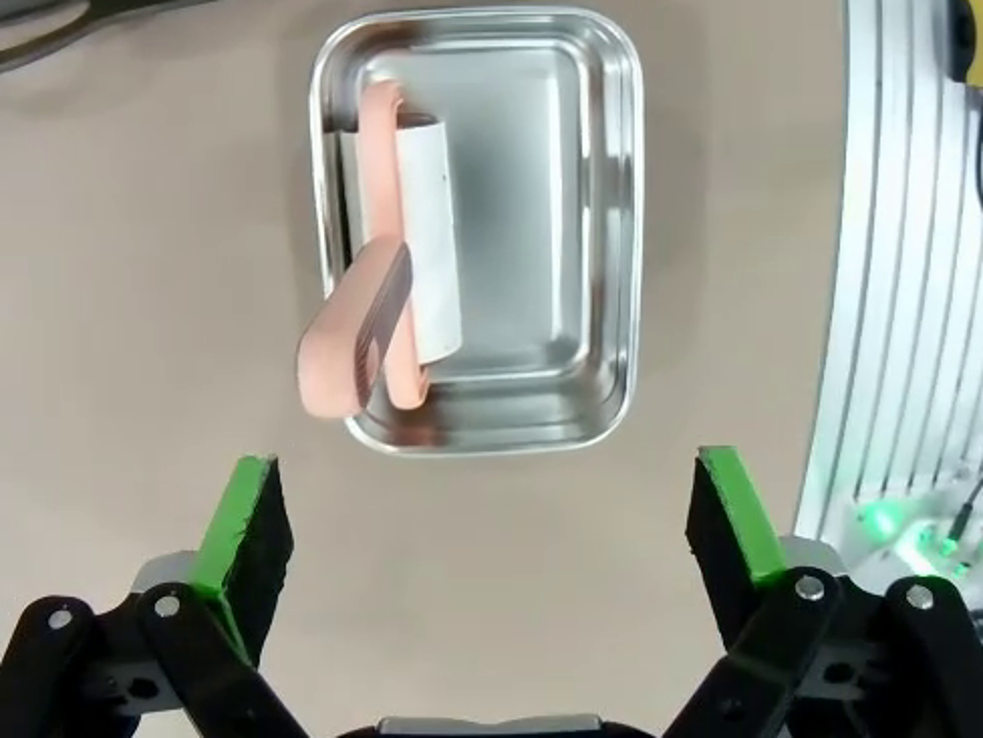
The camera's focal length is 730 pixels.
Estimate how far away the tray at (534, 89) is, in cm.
30.3
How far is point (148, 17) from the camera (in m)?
0.31
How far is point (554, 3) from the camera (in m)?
0.32
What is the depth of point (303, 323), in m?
0.35
